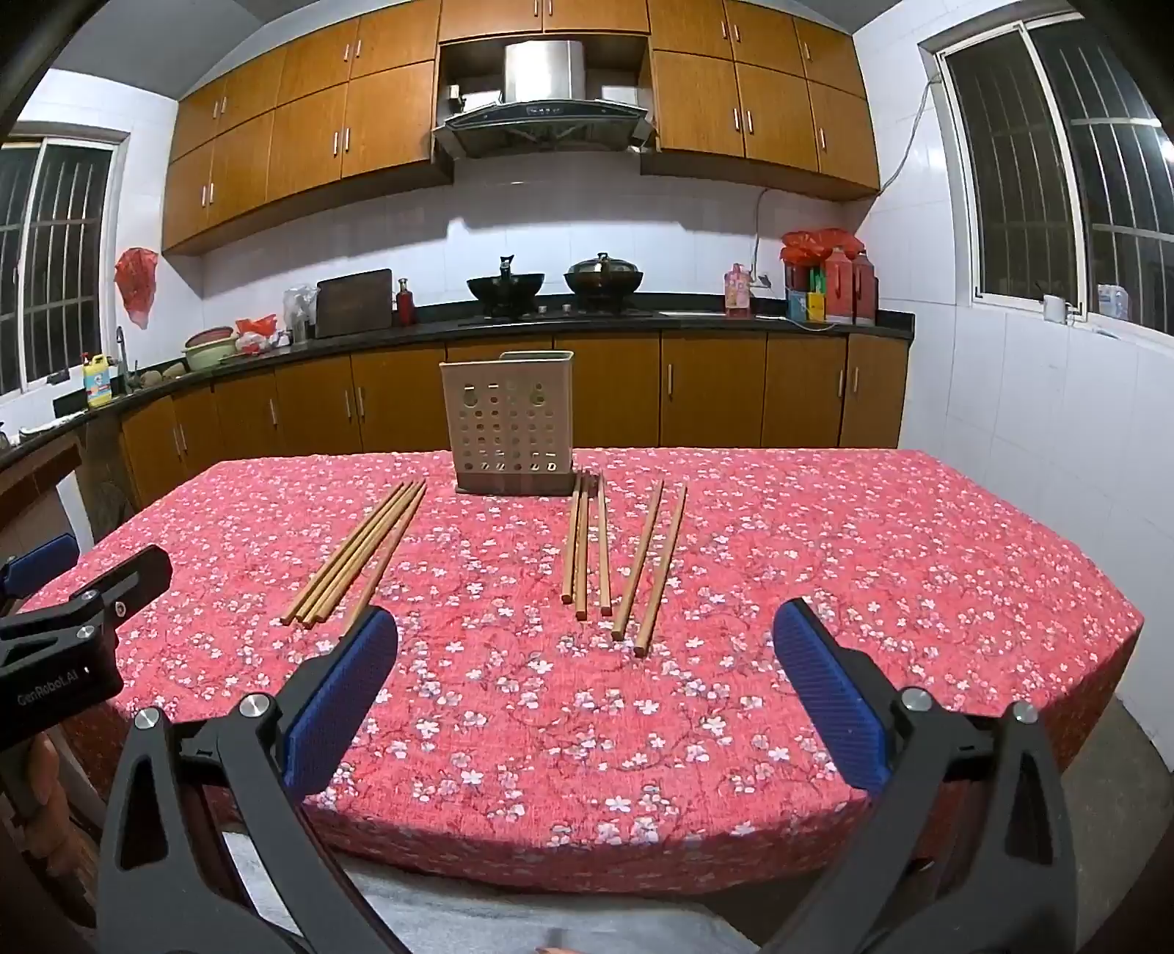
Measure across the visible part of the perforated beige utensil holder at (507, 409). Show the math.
True size: about 12.9 cm
Edges: (447, 424), (571, 423)
Size in pixels = sqrt((571 - 447)^2 + (424 - 423)^2) = 124 px
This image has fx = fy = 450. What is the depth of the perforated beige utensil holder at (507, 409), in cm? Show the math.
Distance = focal length * true size / size in pixels = 450 * 12.9 / 124 = 46.8 cm
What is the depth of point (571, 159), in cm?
174.0
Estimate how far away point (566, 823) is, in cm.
15.4
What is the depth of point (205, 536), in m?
0.371
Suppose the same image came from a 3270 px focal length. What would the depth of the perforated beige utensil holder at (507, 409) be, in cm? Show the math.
Distance = focal length * true size / size in pixels = 3270 * 12.9 / 124 = 340.2 cm
